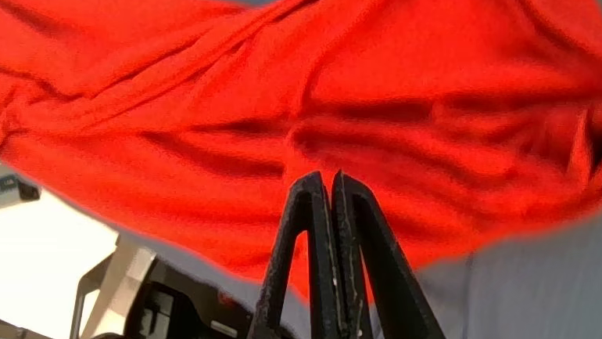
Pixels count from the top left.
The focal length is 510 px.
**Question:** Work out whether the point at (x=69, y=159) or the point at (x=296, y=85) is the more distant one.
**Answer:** The point at (x=69, y=159)

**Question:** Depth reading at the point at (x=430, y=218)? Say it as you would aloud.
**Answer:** Eight inches

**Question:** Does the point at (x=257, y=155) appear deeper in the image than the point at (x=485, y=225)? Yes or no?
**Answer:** Yes

